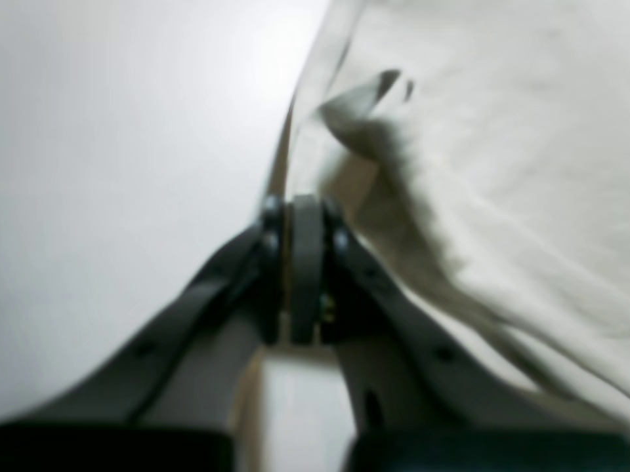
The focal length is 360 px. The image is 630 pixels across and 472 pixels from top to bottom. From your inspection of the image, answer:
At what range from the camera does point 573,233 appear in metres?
0.19

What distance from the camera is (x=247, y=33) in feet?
0.49

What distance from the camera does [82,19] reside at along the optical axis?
0.13 meters

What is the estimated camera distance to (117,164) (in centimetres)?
14.0

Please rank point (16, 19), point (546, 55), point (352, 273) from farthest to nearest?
1. point (546, 55)
2. point (16, 19)
3. point (352, 273)

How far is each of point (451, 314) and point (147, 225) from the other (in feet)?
0.46

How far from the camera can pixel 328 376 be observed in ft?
0.55

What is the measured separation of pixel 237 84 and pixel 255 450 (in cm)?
16.3

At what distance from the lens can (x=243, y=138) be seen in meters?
0.15

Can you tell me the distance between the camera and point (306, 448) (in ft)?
0.55

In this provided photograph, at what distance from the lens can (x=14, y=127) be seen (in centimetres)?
12.8

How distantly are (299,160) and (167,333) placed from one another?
99 mm

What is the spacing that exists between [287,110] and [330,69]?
25mm

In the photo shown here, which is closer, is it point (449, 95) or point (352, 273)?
point (352, 273)

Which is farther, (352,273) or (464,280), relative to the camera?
(464,280)

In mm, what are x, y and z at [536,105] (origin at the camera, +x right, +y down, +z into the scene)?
(107, -64, 179)

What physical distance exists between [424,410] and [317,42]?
5.91 inches

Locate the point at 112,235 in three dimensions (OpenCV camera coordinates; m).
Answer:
(-0.083, 0.000, 0.141)

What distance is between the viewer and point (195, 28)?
5.66 inches

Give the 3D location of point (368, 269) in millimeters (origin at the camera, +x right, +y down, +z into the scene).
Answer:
(13, 9, 91)

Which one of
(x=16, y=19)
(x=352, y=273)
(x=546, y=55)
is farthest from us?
(x=546, y=55)

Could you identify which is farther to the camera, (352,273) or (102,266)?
(102,266)

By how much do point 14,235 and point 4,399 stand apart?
0.217ft
